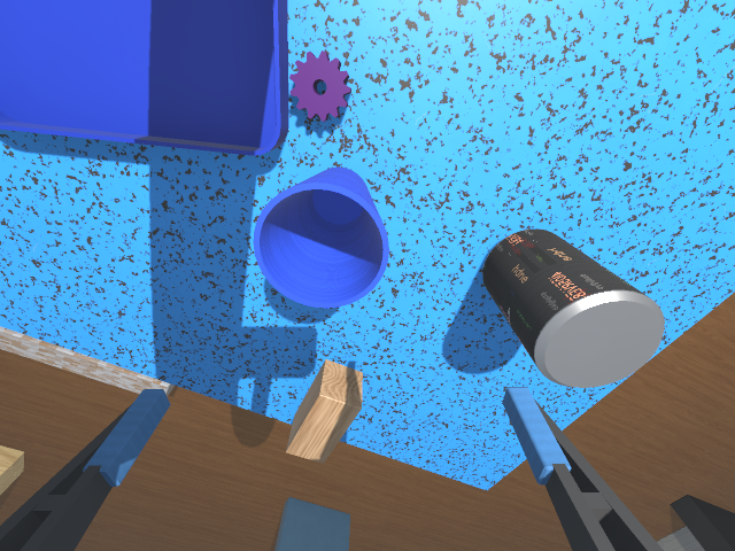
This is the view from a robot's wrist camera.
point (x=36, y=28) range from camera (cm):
20.5
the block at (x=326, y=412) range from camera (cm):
30.6
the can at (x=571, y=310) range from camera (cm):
17.9
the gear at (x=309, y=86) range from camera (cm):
20.7
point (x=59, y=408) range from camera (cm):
169.7
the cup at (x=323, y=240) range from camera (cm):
23.5
